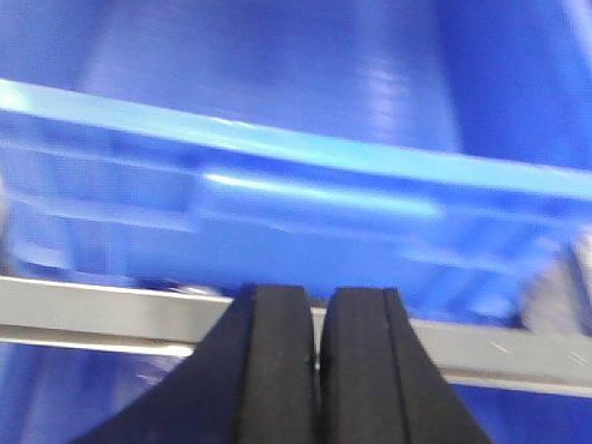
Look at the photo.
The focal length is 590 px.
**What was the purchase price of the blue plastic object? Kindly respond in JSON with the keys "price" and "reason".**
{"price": null, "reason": "The purchase price cannot be determined from the photo."}

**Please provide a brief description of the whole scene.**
The photo is a blurred close-up of a large blue plastic object resembling a bin, with a lighter rim crossing the view. A pale grey rail or ledge runs horizontally below it, with more blue visible underneath. Two dark gripper fingers extend upward from the bottom edge.

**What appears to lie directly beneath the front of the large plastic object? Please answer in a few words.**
A pale grey horizontal rail or ledge.

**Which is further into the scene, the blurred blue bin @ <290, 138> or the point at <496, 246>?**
The point at <496, 246>.

